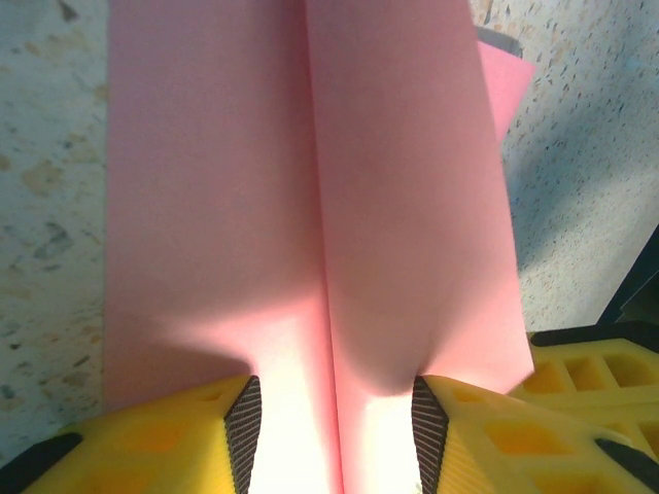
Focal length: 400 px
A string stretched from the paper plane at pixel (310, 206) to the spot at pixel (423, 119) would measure 29 mm.
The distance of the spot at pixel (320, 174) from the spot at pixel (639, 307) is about 138 mm.
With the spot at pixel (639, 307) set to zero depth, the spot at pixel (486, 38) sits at -53 mm.
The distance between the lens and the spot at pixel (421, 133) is 81 mm.
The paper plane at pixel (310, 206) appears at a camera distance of 79 mm.
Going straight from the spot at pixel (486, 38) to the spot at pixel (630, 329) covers 96 mm.
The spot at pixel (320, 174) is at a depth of 76 mm.
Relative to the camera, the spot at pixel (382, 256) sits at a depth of 88 mm.
